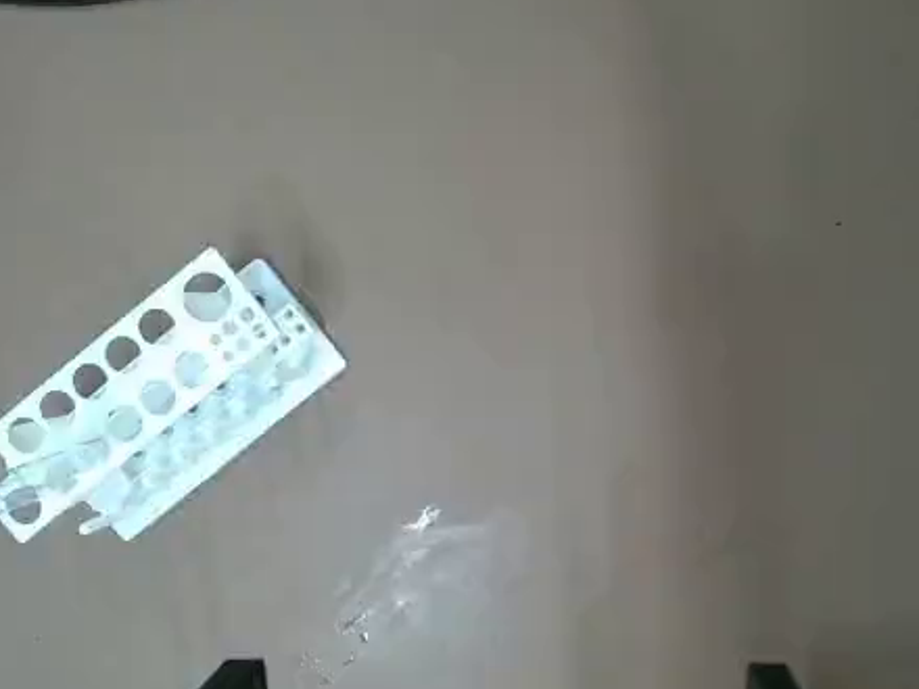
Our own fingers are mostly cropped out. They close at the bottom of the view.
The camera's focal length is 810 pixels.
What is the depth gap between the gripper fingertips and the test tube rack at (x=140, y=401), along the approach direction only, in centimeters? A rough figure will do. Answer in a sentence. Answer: Depth-wise, along the approach, the test tube rack at (x=140, y=401) lies in front of the fingers by 35 cm.
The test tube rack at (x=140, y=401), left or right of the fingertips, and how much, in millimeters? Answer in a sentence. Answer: Centering the tool tip on the test tube rack at (x=140, y=401) calls for a sideways translation of 256 mm left.
